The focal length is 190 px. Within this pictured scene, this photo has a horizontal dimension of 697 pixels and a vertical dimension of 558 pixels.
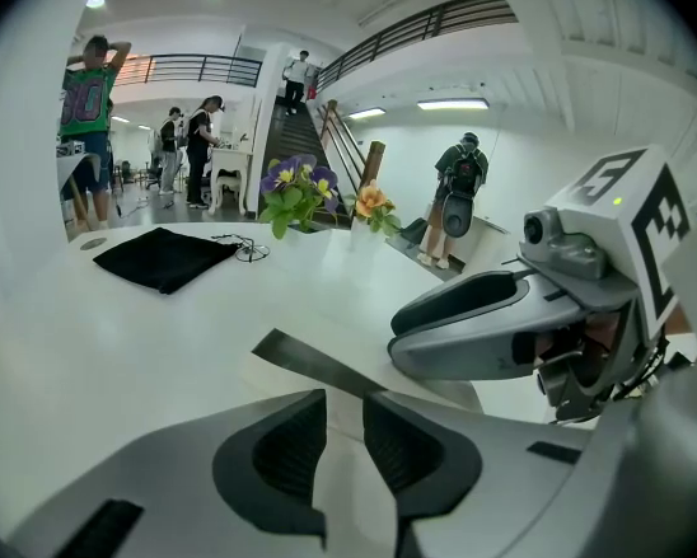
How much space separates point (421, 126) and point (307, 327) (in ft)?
13.701

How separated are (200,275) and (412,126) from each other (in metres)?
4.310

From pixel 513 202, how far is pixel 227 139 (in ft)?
19.090

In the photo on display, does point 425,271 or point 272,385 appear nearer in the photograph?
point 272,385

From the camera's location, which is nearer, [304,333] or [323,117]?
[304,333]

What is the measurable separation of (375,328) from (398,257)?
1.027 feet

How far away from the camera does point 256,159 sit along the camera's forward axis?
72.96 inches

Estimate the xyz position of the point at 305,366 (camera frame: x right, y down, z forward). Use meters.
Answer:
(-0.035, 0.072, 0.145)

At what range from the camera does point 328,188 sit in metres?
0.227

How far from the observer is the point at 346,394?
132mm

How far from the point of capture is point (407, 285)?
0.346 m

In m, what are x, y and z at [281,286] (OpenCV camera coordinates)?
(-0.085, 0.009, 0.238)

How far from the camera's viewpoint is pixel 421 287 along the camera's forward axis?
0.354 metres

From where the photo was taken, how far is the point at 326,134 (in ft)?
11.619

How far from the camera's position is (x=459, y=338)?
80mm

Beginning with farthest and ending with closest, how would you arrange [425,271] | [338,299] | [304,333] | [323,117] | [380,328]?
[323,117], [425,271], [338,299], [380,328], [304,333]

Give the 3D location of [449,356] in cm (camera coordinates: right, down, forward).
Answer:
(5.0, 3.7, 8.4)

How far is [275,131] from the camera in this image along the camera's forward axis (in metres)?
1.749

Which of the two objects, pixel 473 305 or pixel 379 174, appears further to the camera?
pixel 379 174

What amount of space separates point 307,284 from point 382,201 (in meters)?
0.209

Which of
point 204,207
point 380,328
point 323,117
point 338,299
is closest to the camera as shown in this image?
point 380,328

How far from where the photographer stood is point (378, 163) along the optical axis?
8.002 ft

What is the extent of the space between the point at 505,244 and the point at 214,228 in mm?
2913
